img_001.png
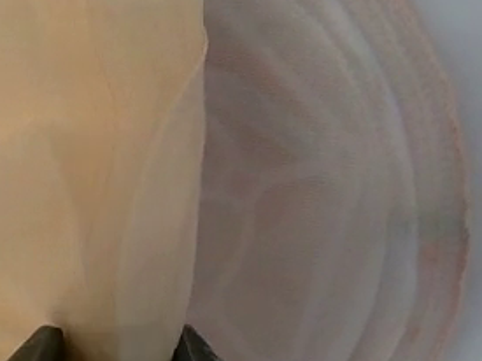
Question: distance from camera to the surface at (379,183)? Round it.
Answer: Close to 19 cm.

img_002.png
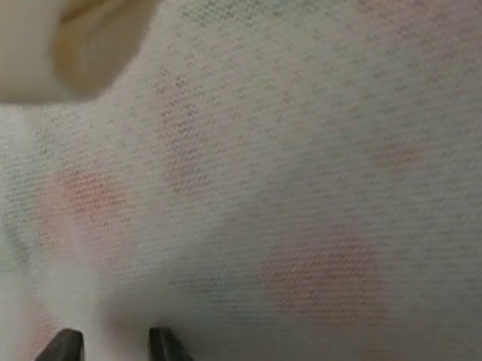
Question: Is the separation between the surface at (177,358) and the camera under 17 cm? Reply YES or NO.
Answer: YES

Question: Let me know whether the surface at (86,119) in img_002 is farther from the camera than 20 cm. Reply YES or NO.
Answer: NO

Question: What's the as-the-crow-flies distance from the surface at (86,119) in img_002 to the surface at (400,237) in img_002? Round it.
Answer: Straight line: 6 cm.

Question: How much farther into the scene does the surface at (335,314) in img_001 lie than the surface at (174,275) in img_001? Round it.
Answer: The surface at (335,314) in img_001 is 6 cm farther back.

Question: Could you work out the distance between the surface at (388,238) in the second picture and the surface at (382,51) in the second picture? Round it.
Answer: I get 3 cm.

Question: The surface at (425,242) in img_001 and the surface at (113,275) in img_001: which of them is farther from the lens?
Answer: The surface at (425,242) in img_001, I'd say.

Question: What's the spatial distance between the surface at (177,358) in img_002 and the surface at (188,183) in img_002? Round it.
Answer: 3 cm

